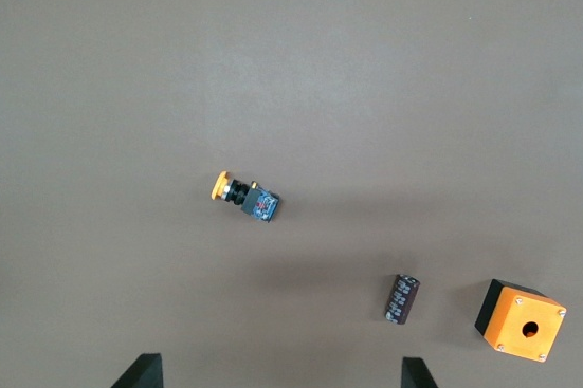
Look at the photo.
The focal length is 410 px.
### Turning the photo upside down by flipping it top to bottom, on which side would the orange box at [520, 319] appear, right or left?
Right

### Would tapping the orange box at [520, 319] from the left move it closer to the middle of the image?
No

